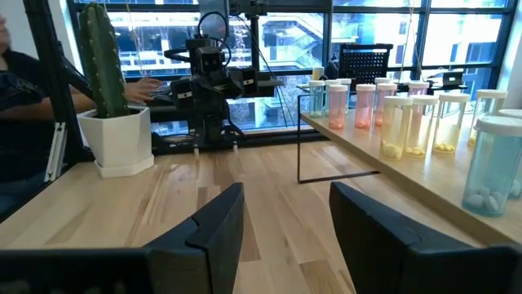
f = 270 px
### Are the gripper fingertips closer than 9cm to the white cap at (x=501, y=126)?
No.

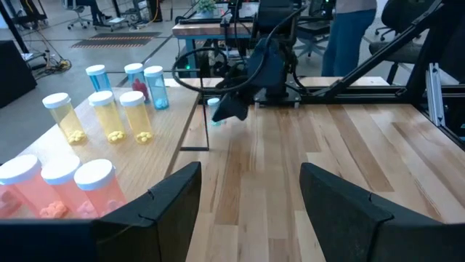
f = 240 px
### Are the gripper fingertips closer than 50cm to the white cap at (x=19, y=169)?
Yes.

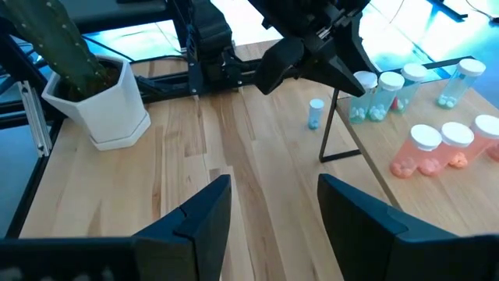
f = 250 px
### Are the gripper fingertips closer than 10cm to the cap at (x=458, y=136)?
No.

